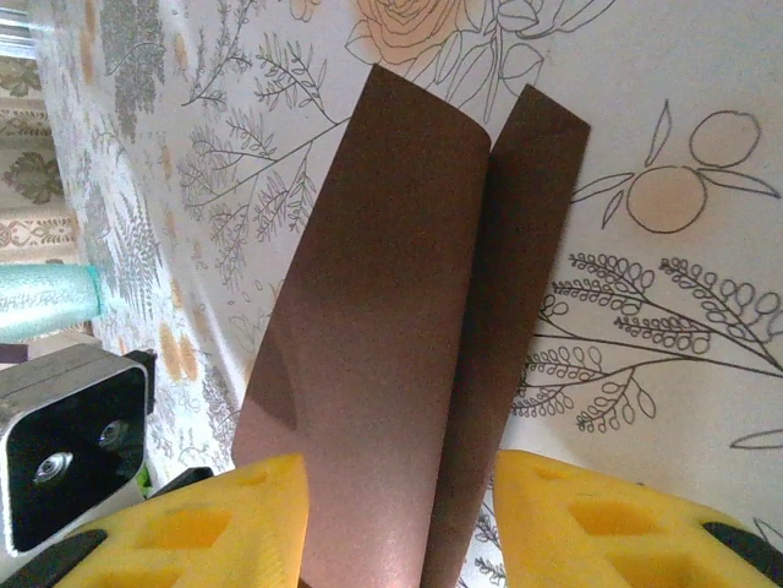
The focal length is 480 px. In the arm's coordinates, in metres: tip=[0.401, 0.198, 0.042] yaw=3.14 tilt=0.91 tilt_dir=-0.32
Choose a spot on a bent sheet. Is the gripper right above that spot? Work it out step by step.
Bent sheet: pixel (392, 308)
Going straight down, the gripper lands at: (433, 460)
Gap right in the image ~ -0.004 m
Gap up in the image ~ 0.033 m
Image right, in the arm's axes = (cos(yaw), sin(yaw)) = (cos(3.14), sin(3.14)) = (-1.000, 0.002)
Image up, in the arm's axes = (-sin(yaw), cos(yaw)) = (-0.002, -1.000)
Move = gap right * image right + gap up * image up = -0.004 * (-1.000, 0.002) + 0.033 * (-0.002, -1.000) = (0.004, -0.033) m
Goal = tip + move = (0.401, 0.198) + (0.004, -0.033) = (0.405, 0.165) m
Distance to move = sqrt(0.004**2 + (-0.033)**2) = 0.033 m
Lined up (within 0.02 m)? 0.033 >= 0.02, so no
